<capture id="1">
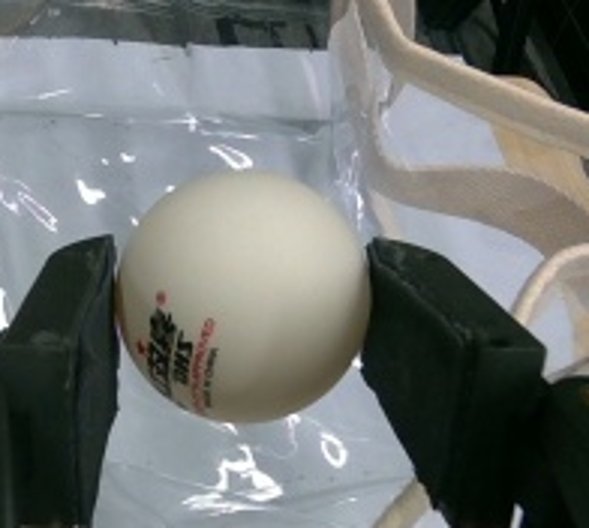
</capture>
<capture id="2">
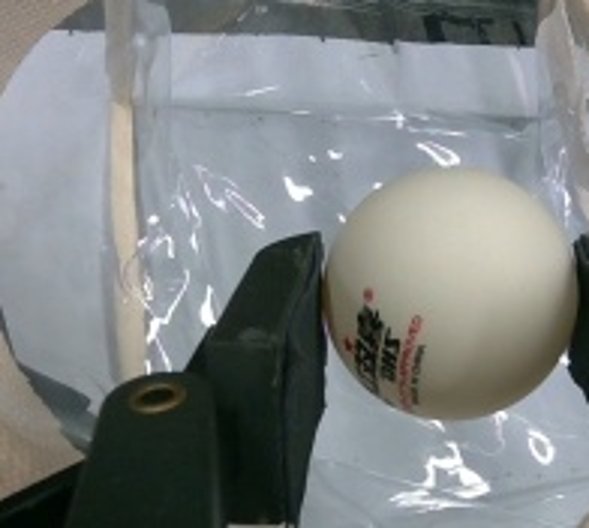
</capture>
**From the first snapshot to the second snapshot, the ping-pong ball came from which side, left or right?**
left

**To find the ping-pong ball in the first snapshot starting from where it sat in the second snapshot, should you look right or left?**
left

